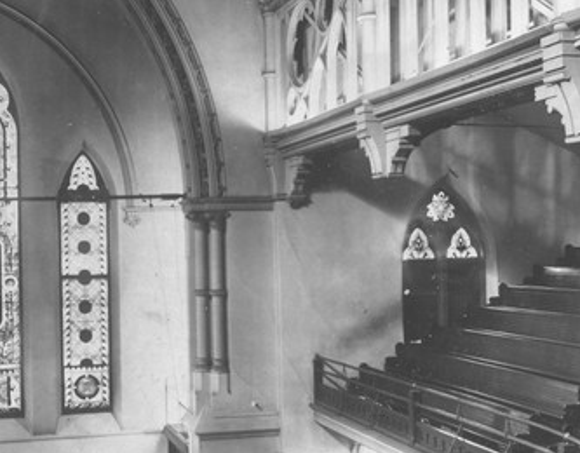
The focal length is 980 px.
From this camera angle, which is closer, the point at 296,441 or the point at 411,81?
the point at 411,81

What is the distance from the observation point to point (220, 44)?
46.8ft

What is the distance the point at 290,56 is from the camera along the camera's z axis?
46.1 ft

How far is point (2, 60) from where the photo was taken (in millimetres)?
16732

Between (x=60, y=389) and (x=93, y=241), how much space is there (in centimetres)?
268

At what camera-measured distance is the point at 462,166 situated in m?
16.2

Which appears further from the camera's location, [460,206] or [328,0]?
[460,206]

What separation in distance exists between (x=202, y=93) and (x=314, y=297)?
345cm

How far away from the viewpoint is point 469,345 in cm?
1366

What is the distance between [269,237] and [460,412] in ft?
15.6

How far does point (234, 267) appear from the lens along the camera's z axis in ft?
47.2

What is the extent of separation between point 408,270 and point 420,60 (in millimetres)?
6137

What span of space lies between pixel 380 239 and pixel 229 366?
304 centimetres

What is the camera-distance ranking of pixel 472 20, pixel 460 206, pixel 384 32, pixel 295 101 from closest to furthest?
1. pixel 472 20
2. pixel 384 32
3. pixel 295 101
4. pixel 460 206

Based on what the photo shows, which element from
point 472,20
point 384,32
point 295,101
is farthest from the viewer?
point 295,101

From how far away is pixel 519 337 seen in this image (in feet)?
41.8

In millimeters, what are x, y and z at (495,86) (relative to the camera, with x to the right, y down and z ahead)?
(1730, -1193, 8517)

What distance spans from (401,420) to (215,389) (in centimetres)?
338

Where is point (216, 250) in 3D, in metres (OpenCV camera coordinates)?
(-1.08, 0.34, 14.31)

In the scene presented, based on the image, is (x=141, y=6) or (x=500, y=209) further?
(x=500, y=209)

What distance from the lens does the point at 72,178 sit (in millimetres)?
17214

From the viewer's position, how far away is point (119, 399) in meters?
17.1

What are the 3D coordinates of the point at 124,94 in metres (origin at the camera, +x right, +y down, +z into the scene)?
(-2.93, -2.33, 17.11)
